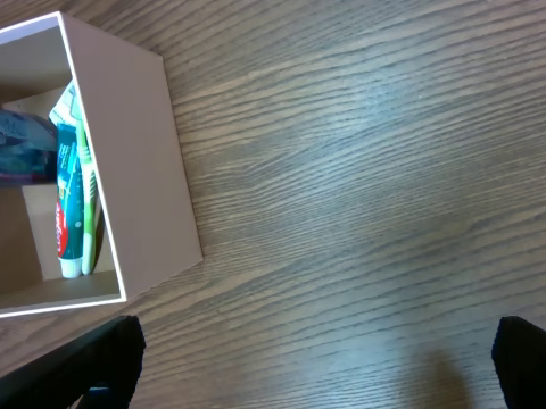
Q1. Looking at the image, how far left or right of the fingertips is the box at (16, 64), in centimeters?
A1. left by 22.9 cm

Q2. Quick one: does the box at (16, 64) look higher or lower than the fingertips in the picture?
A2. higher

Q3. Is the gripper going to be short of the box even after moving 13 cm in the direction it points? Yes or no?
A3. yes

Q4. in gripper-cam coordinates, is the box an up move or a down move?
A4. up

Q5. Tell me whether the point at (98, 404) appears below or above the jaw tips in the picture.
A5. below

